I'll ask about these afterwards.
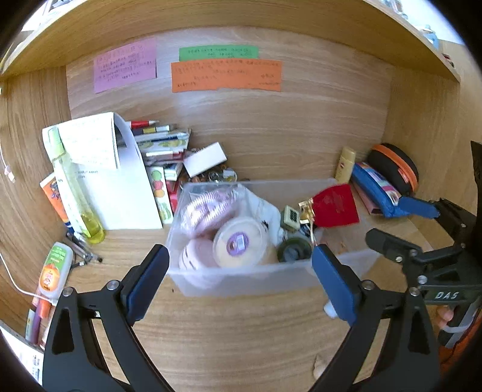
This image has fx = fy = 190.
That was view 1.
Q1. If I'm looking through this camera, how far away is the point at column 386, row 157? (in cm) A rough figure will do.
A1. Approximately 32 centimeters.

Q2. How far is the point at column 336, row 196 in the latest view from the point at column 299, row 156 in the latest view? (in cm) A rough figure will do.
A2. Approximately 17 centimeters.

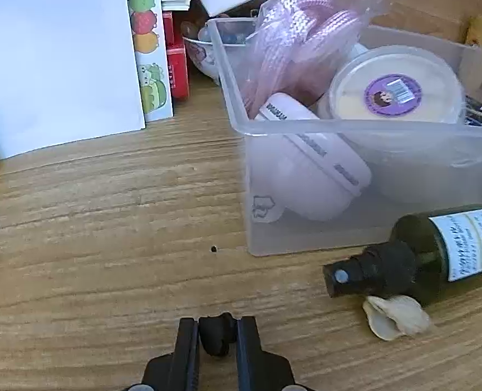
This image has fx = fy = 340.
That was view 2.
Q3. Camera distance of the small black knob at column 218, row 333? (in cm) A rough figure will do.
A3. Approximately 11 centimeters.

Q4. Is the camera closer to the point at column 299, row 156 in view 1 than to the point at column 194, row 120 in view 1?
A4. No.

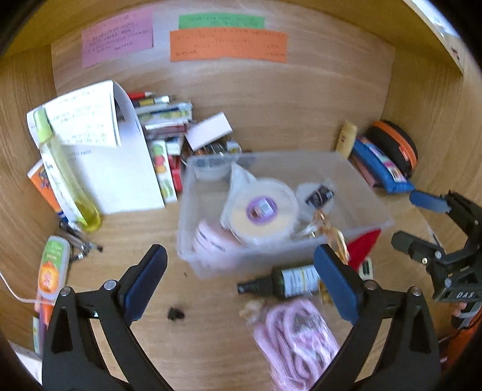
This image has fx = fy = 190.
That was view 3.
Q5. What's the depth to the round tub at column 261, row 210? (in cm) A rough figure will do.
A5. Approximately 17 centimeters.

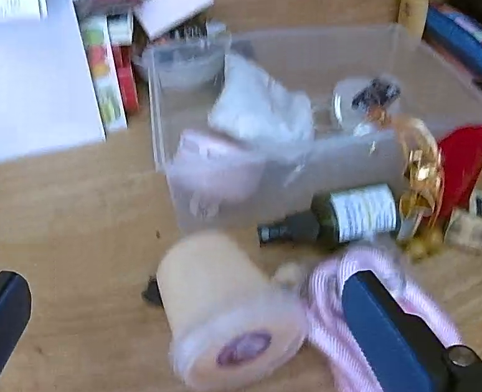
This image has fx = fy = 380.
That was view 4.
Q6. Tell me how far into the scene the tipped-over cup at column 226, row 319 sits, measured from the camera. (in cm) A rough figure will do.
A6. Approximately 15 centimeters.

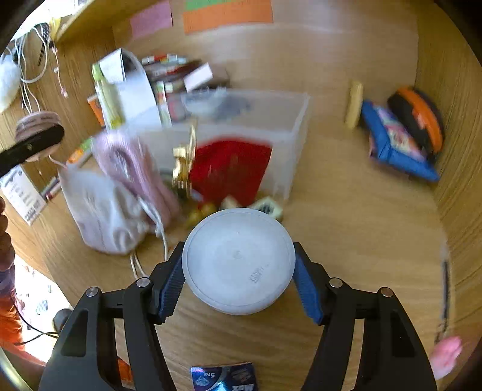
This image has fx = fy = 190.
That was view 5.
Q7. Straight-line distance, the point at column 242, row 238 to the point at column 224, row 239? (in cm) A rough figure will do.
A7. Approximately 1 centimeter.

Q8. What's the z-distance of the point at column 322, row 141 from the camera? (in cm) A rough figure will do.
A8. Approximately 28 centimeters.

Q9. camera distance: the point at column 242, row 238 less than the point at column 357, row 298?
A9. No.

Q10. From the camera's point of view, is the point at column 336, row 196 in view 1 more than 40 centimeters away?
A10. No.

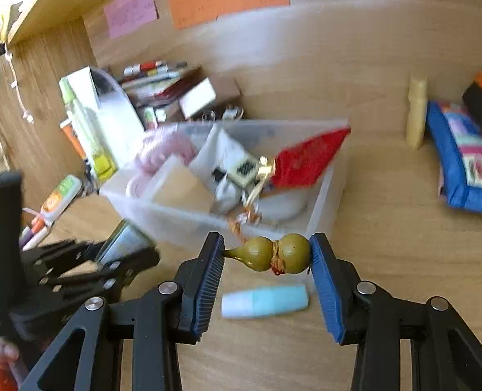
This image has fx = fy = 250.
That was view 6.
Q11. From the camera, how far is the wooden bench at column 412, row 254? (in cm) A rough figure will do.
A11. Approximately 19 centimeters.

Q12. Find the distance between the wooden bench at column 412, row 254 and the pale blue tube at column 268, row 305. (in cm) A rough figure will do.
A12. Approximately 14 centimeters.

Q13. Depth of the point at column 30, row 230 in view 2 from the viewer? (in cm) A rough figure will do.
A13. Approximately 17 centimeters.

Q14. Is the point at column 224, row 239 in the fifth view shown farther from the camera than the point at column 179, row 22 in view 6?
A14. No.

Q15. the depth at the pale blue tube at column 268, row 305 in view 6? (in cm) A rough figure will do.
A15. Approximately 19 centimeters.

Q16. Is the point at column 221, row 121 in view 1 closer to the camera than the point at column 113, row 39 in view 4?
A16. No.

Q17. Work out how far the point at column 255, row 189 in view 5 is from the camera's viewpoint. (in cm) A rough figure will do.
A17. Approximately 18 centimeters.

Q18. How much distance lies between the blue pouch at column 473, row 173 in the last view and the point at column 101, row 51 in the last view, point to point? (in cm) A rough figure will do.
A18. Approximately 68 centimeters.

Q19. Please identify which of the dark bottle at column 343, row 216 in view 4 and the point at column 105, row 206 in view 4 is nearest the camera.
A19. The dark bottle at column 343, row 216 in view 4.

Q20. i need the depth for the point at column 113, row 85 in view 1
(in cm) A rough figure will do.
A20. Approximately 25 centimeters.

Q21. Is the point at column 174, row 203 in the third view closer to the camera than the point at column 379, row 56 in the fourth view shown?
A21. Yes.

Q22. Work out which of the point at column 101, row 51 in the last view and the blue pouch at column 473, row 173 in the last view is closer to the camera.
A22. The blue pouch at column 473, row 173 in the last view.

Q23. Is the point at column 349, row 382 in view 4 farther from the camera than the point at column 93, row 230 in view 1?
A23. No.

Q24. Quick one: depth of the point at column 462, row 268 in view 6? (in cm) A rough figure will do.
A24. Approximately 15 centimeters.

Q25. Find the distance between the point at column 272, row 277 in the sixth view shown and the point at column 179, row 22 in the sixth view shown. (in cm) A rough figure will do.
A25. Approximately 41 centimeters.

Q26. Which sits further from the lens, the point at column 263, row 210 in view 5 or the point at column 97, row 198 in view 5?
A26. The point at column 263, row 210 in view 5.

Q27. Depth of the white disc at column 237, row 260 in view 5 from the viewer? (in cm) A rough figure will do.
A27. Approximately 10 centimeters.

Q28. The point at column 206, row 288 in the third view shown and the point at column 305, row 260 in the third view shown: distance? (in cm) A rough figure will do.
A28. Approximately 12 centimeters.

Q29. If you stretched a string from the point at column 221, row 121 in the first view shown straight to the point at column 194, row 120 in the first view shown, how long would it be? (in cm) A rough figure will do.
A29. Approximately 5 centimeters.

